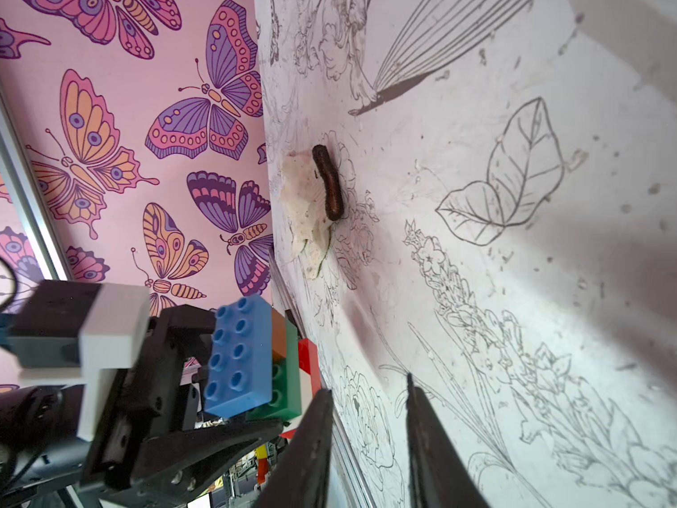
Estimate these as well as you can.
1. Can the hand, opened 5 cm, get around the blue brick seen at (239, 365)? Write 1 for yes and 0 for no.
1
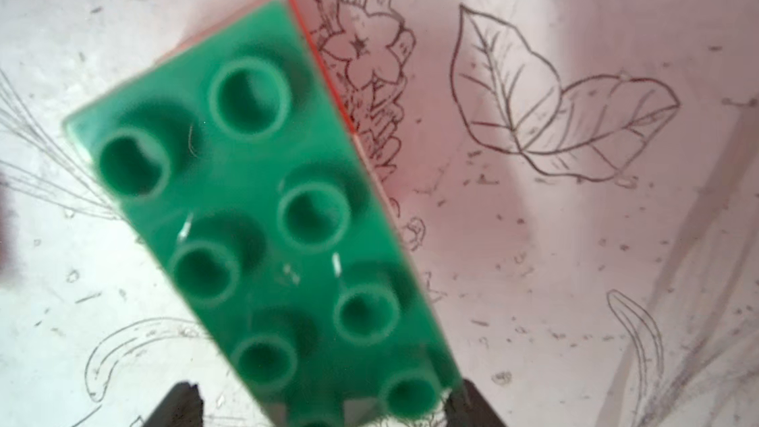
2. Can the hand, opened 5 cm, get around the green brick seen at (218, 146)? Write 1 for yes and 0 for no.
1
